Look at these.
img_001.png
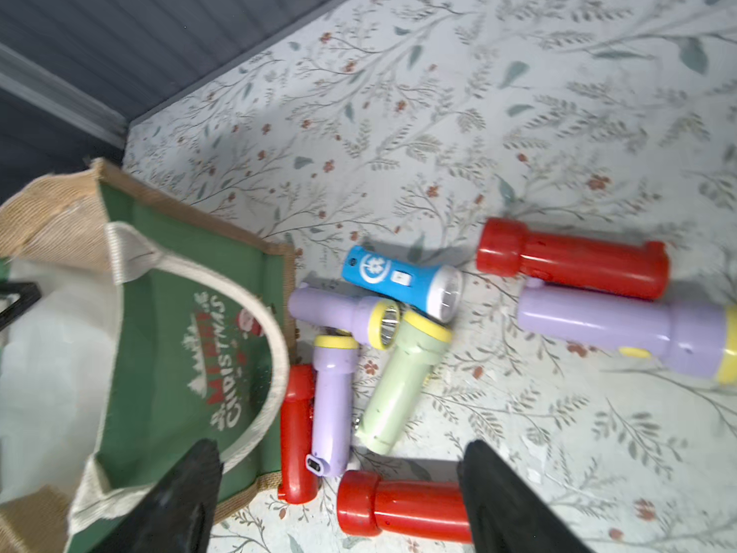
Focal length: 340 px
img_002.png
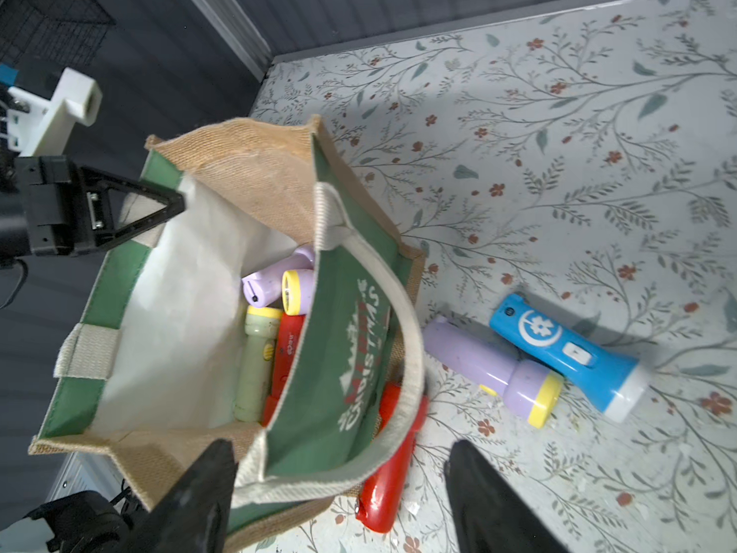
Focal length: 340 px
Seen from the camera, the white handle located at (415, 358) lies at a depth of 0.254 m.
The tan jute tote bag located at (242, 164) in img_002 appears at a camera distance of 0.271 m.
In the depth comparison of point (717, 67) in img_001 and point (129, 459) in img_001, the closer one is point (129, 459) in img_001.
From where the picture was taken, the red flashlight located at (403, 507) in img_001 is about 0.271 m away.
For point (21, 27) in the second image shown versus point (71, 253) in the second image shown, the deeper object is point (21, 27) in the second image shown.
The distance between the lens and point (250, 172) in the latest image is 0.280 m.
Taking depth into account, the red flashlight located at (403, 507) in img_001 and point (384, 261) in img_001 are 0.191 m apart.
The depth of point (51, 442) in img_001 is 0.281 m.
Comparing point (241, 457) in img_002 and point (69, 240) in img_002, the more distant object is point (241, 457) in img_002.
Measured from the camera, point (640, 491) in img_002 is 0.272 m away.
